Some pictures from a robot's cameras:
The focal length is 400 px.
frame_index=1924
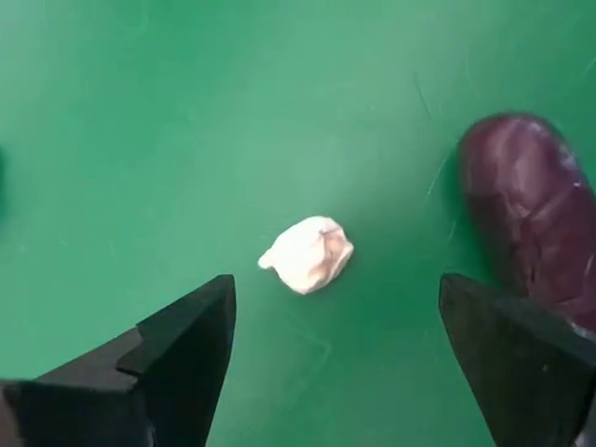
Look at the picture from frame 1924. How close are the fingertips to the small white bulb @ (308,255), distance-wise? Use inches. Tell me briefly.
2.1 in, roughly.

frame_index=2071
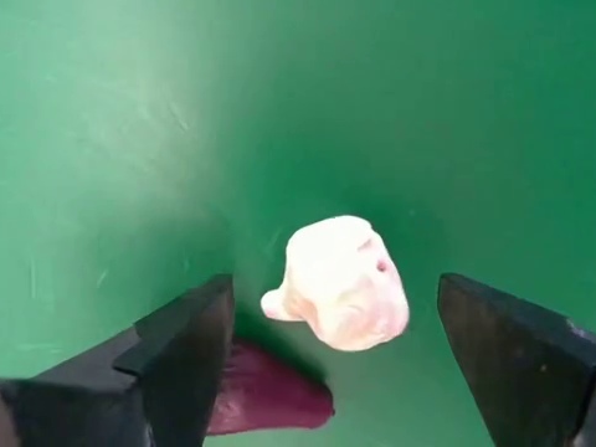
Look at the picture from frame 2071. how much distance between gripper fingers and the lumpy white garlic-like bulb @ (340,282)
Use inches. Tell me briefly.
It's 0.5 in.

